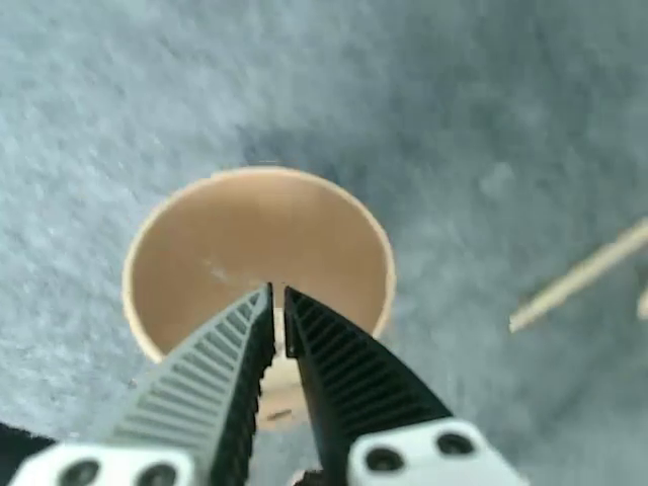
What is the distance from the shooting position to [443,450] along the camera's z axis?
3.01 inches

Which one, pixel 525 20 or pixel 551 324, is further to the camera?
pixel 551 324

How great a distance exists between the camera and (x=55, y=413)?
0.230 metres

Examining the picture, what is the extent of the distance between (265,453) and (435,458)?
19.9 centimetres

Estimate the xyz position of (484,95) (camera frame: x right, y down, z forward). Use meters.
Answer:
(0.059, -0.054, 0.167)

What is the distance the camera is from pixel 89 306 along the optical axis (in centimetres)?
20.1

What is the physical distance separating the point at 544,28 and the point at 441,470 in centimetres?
15.1

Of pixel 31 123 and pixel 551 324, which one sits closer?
pixel 31 123

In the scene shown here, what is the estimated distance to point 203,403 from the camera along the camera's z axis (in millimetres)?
87

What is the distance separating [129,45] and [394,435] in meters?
0.147

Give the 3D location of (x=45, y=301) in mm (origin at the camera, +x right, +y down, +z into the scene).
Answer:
(-120, 24, 199)

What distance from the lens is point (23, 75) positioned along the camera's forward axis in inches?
6.17

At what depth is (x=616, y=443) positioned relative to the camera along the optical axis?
0.259m

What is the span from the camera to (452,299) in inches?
8.20

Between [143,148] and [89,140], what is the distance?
0.062 feet

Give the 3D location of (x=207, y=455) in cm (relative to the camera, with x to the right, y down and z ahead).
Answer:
(-1.9, 3.5, 7.7)

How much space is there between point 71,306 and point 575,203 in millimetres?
219

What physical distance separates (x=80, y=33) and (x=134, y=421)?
5.15 inches

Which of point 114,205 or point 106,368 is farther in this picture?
point 106,368

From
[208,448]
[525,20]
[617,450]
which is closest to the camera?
[208,448]

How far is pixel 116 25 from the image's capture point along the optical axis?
151 mm

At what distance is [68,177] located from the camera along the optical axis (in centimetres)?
17.4

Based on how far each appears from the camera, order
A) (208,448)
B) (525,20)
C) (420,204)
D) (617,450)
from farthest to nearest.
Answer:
(617,450) > (420,204) > (525,20) > (208,448)
